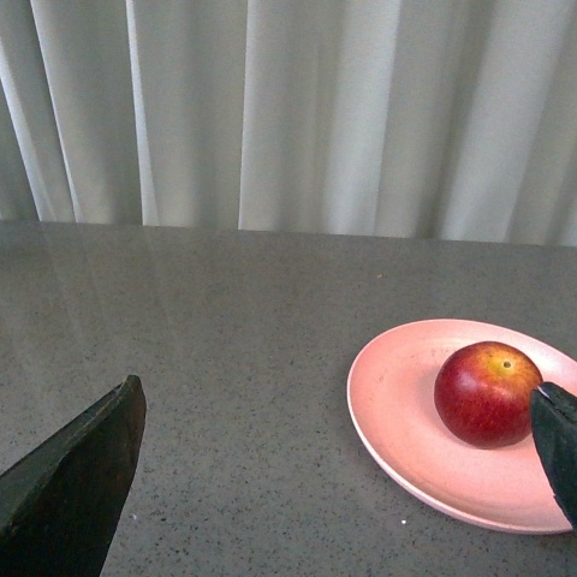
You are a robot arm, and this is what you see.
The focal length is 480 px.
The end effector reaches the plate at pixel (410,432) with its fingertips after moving 9.2 centimetres to the right, 22.5 centimetres down and 20.8 centimetres forward.
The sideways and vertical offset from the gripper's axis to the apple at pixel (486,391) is 13.6 centimetres to the right and 16.6 centimetres down.
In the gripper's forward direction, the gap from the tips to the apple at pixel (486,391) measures 19.0 centimetres.
